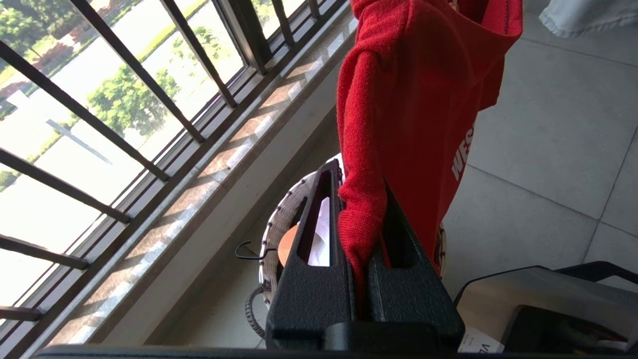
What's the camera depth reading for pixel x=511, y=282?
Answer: 25.5 in
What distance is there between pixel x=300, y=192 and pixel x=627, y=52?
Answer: 46.8 in
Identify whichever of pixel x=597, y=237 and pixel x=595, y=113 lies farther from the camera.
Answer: pixel x=595, y=113
